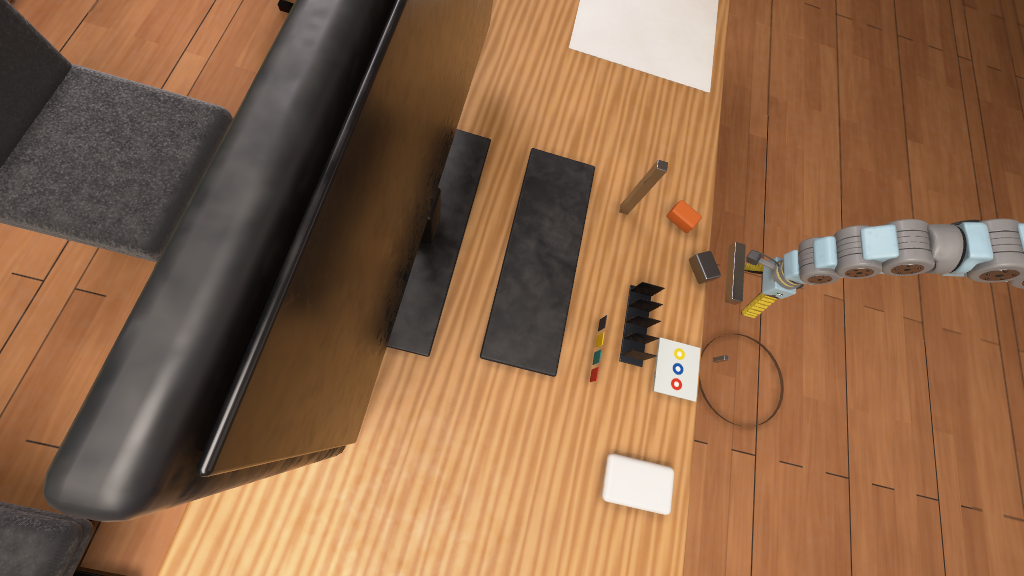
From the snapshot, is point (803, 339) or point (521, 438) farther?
point (803, 339)

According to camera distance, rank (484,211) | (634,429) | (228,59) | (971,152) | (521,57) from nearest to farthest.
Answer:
1. (634,429)
2. (484,211)
3. (521,57)
4. (228,59)
5. (971,152)

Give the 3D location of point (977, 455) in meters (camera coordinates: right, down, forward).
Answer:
(2.346, 0.844, 2.222)

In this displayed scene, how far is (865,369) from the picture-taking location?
2.263 m

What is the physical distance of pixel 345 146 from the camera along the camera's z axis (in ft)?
1.370

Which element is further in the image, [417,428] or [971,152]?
[971,152]

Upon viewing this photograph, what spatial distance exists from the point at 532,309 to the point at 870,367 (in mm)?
2085

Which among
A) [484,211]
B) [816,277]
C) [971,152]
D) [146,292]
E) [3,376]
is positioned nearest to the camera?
[146,292]

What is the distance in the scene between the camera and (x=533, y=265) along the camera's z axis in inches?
51.10

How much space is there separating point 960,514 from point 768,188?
6.016ft

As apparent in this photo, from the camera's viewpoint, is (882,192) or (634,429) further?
(882,192)

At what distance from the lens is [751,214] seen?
243.4 centimetres

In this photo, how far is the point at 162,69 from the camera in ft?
6.953

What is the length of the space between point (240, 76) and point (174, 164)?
1021 millimetres

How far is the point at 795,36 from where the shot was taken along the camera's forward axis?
2.920 m

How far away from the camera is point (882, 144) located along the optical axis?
2757mm

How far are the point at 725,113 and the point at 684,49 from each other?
44.70 inches

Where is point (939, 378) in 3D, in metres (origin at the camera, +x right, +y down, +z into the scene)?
(2.250, 0.476, 2.319)

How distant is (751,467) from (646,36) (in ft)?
6.224

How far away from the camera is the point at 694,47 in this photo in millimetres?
1687

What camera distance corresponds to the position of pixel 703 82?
1641mm

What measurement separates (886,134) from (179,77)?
4.026 metres

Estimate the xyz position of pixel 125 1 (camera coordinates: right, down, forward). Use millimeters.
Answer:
(-1924, -1426, 2194)
